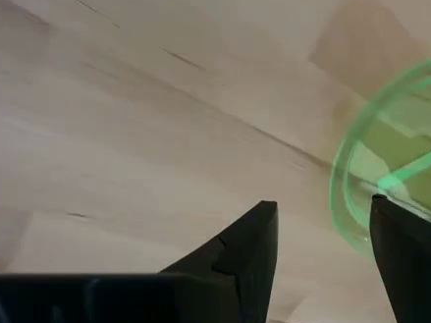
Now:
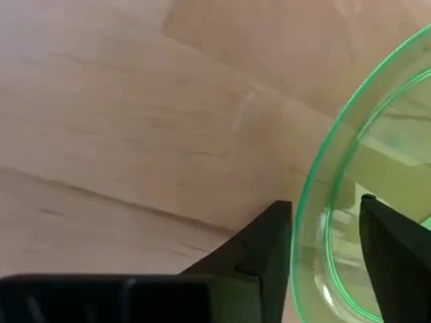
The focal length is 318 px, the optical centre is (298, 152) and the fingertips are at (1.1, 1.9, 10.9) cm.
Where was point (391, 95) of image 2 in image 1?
[402, 94]
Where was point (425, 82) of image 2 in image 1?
[424, 88]
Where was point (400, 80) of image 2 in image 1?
[410, 85]
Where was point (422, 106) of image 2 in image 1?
[422, 98]
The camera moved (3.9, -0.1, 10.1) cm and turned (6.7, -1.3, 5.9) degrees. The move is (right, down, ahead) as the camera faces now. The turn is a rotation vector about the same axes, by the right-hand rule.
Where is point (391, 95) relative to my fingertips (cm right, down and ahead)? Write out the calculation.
Same point in image 1: (402, 94)
Lens distortion: small
With the camera's turn undone = (402, 94) rotated by (-6.7, 1.3, -5.9) degrees = (404, 121)
Shift in y = 121 - 95 = 26 px
Pixels from centre = 121 - 152 = -31 px
Depth = (focal length * move down - pixels from centre * move ahead) / shift = (318 * (-0.1) - (-31) * 10.1) / 26 = (-31.8 - (-313.1)) / 26 = 281.3 / 26 = 10.8 cm
Right of the camera = (x - centre x) * depth / focal length = (391 - 298) * 10.8 / 318 = 3.2 cm
Down from the camera = (y - centre y) * depth / focal length = (95 - 152) * 10.8 / 318 = -1.9 cm
From the fingertips = (right, down, depth) - fingertips = (3.2, -1.9, 10.8) - (1.1, 1.9, 10.9) = (2.1, -3.8, -0.1) cm
Between the fingers? no
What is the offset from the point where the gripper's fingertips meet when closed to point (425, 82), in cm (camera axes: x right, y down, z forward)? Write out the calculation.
Same point in image 1: (424, 88)
Lens distortion: small
With the camera's turn undone = (424, 88) rotated by (-6.7, 1.3, -5.9) degrees = (425, 113)
Shift in y = 113 - 82 = 31 px
Pixels from centre = 113 - 152 = -39 px
Depth = (focal length * move down - pixels from centre * move ahead) / shift = (318 * (-0.1) - (-39) * 10.1) / 31 = (-31.8 - (-393.9)) / 31 = 362.1 / 31 = 11.7 cm
Right of the camera = (x - centre x) * depth / focal length = (425 - 298) * 11.7 / 318 = 4.7 cm
Down from the camera = (y - centre y) * depth / focal length = (82 - 152) * 11.7 / 318 = -2.6 cm
From the fingertips = (right, down, depth) - fingertips = (4.7, -2.6, 11.7) - (1.1, 1.9, 10.9) = (3.6, -4.5, 0.8) cm
Between the fingers? no
